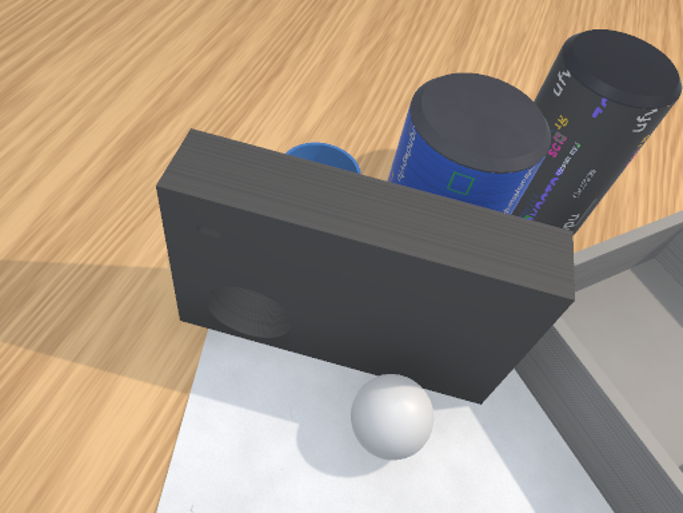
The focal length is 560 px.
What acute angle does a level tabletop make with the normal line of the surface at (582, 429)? about 0°
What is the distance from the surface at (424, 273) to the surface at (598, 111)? about 5.7 inches
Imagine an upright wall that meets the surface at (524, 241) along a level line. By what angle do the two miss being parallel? about 90°
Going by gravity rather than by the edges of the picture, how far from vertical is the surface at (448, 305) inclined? about 0°
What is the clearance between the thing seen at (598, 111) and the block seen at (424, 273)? about 3.5 inches
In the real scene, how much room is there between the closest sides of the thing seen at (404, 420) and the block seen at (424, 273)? about 0.3 inches
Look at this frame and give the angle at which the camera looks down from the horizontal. about 53°
